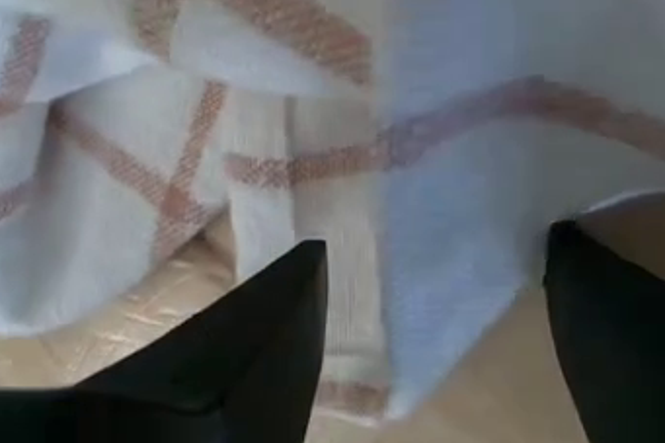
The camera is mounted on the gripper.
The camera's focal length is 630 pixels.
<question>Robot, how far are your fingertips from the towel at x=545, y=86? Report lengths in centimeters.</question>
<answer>Something like 3.5 centimeters.</answer>
